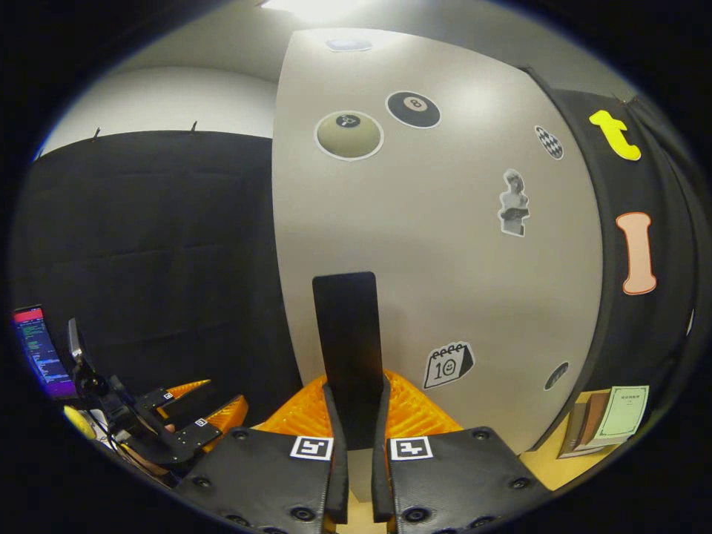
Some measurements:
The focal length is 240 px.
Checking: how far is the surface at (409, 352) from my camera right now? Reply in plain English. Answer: Maybe 0.141 m.
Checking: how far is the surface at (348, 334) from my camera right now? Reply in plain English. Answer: Maybe 0.108 m.
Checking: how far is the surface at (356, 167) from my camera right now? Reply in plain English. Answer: Maybe 0.137 m.
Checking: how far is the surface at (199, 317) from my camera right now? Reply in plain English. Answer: Maybe 0.633 m.
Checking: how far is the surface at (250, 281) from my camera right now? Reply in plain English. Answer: Maybe 0.799 m.
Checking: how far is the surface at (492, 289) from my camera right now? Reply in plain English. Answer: Maybe 0.149 m.
